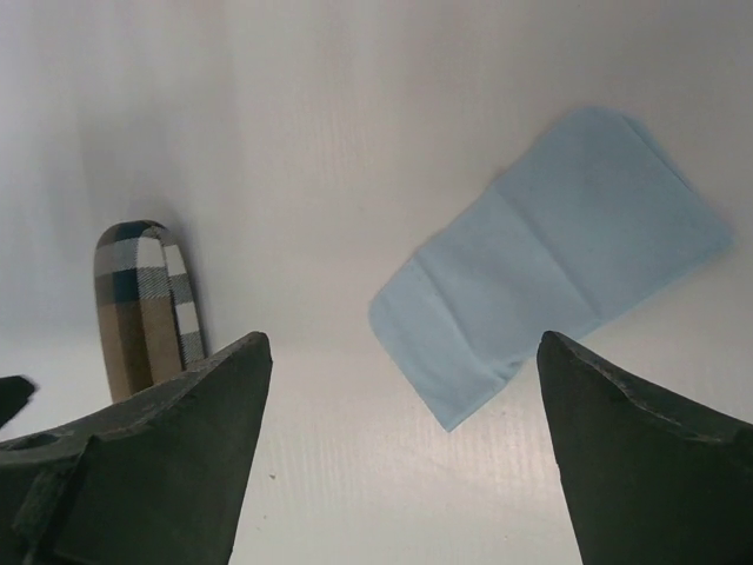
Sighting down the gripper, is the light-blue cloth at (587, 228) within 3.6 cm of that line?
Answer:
nope
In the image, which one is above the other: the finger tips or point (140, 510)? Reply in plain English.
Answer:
In the image, the finger tips are above point (140, 510).
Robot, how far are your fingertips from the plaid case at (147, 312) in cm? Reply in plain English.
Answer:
My estimate: 17.6 cm.
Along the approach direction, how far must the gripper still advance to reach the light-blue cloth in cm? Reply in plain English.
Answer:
Estimated 5.0 cm.
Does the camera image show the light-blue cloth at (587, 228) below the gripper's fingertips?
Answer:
Nope.
